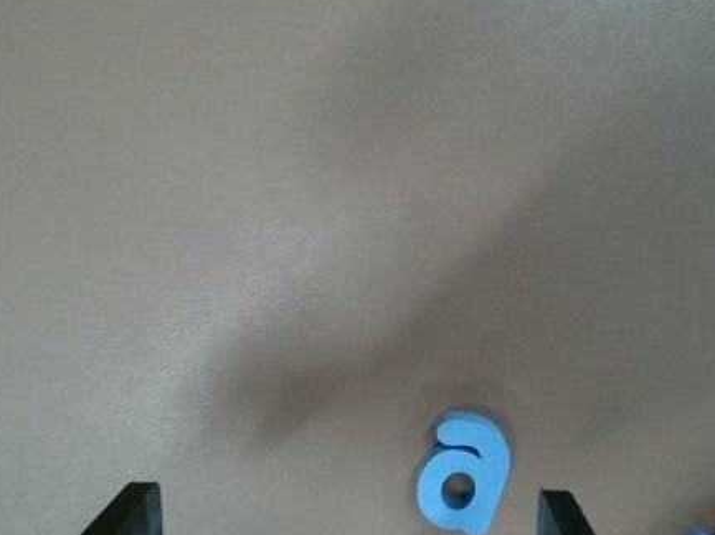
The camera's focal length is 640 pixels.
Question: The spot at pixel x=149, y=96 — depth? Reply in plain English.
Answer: I'd estimate 7.5in.

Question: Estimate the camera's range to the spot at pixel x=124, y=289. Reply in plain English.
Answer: Roughly 7.6in.

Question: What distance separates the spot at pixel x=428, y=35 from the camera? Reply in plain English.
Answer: Around 7.2in.

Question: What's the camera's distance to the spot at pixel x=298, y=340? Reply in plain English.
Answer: It's 7.5in away.

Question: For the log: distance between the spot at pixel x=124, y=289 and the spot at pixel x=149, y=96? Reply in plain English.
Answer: Roughly 2.3in.

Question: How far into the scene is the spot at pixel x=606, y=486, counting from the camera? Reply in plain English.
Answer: I'd estimate 7.4in.

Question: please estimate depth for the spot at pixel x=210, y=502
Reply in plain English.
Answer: Maybe 7.8in.

